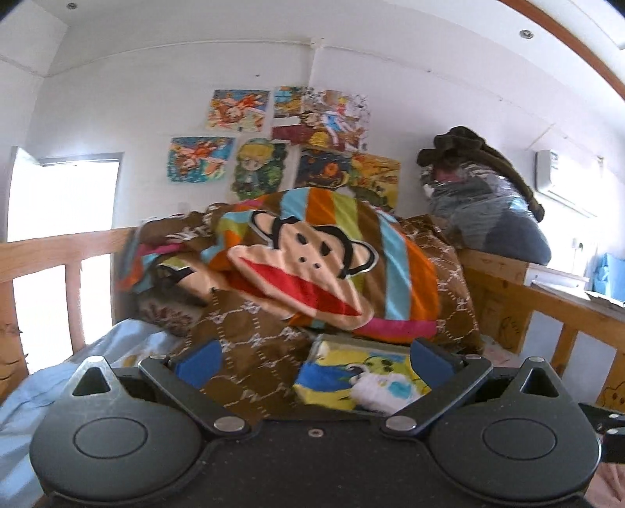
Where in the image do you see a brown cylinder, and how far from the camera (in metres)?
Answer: Not in this picture.
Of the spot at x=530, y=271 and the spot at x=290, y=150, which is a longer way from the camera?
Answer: The spot at x=290, y=150.
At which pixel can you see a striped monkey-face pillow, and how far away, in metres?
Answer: x=313, y=270, 0.68 metres
